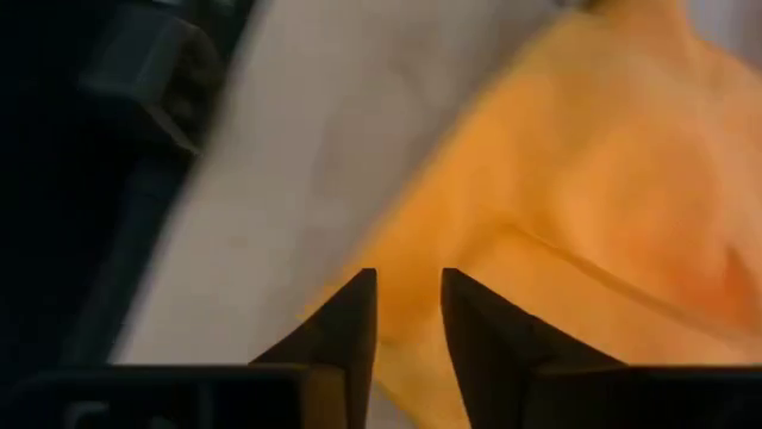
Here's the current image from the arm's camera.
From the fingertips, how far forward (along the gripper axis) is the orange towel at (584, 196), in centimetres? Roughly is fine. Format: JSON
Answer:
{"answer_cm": 9}
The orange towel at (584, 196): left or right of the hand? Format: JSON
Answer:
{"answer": "right"}
